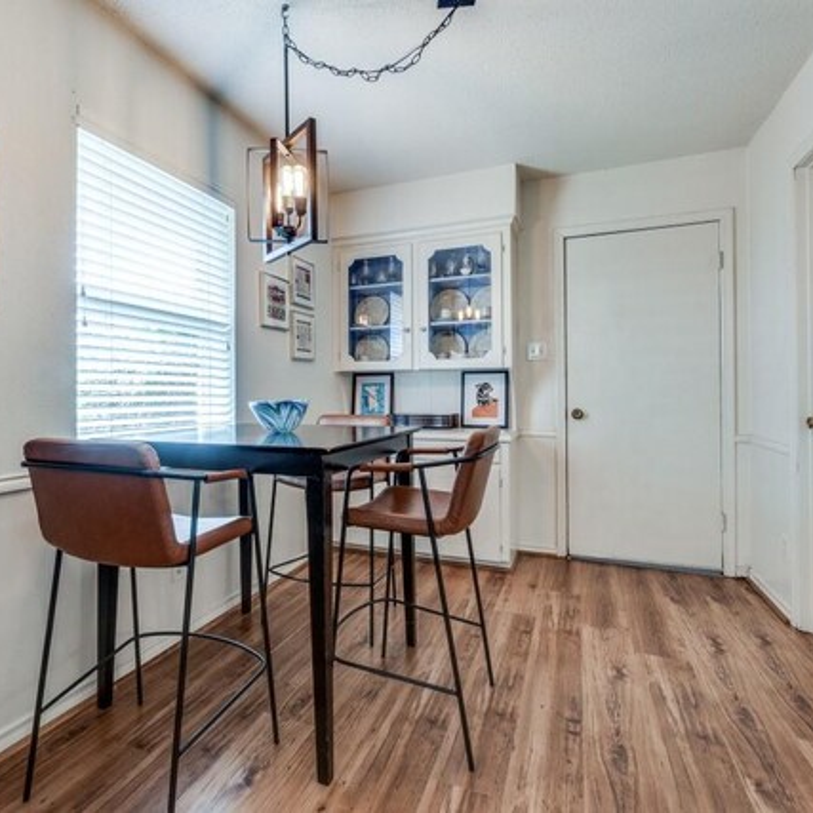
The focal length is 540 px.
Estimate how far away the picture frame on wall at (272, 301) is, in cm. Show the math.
Endpoints: (273, 274), (273, 329)
Physical size ≈ 31.0 cm
Size in the image = 329 - 274 = 55 px
Depth = focal length * physical size / size in the image = 540 * 31.0 / 55 = 304.4 cm
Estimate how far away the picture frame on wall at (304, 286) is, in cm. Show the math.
Endpoints: (303, 259), (302, 307)
Physical size ≈ 29.9 cm
Size in the image = sqrt((303 - 302)^2 + (307 - 259)^2) = 48 px
Depth = focal length * physical size / size in the image = 540 * 29.9 / 48 = 336.4 cm
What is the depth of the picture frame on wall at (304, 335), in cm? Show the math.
Endpoints: (302, 311), (302, 360)
Physical size ≈ 30.4 cm
Size in the image = 360 - 311 = 49 px
Depth = focal length * physical size / size in the image = 540 * 30.4 / 49 = 335.0 cm
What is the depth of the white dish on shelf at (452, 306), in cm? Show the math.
Endpoints: (429, 305), (469, 305)
Physical size ≈ 26.5 cm
Size in the image = 469 - 429 = 40 px
Depth = focal length * physical size / size in the image = 540 * 26.5 / 40 = 357.8 cm
